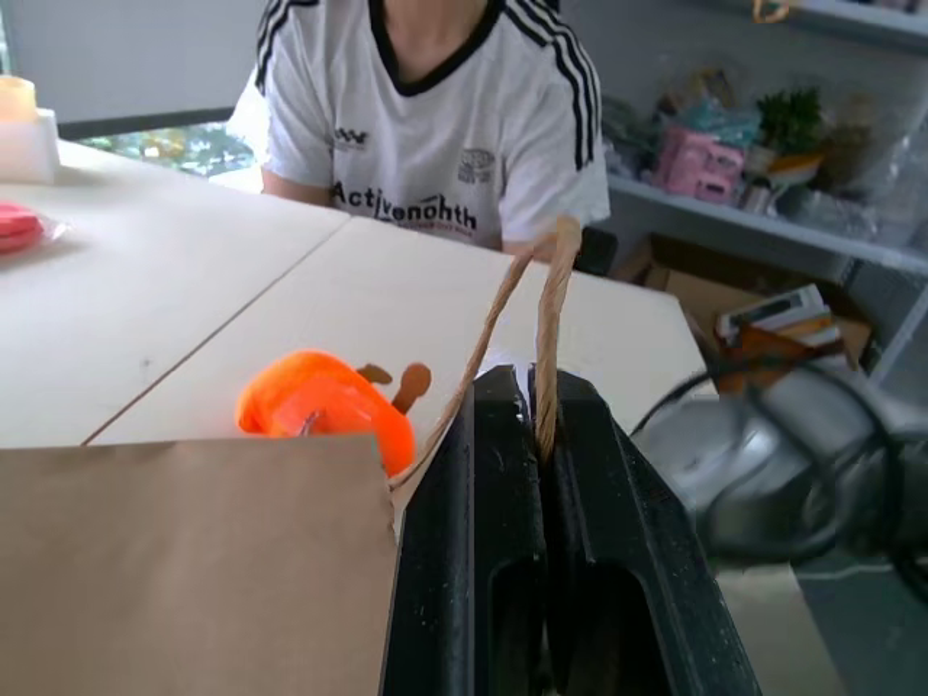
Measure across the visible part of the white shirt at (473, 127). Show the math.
Actual size ≈ 42.5 cm
Endpoints: (267, 127), (601, 127)
Size in the image = 601 - 267 = 334 px
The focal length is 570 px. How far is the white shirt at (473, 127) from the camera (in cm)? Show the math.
Depth = focal length × actual size / size in the image = 570 × 42.5 / 334 = 72.5 cm
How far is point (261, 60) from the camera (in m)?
0.72
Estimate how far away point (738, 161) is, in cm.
145.5
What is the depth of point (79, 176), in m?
0.60
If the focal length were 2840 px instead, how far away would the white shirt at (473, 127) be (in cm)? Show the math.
Depth = focal length × actual size / size in the image = 2840 × 42.5 / 334 = 361.4 cm
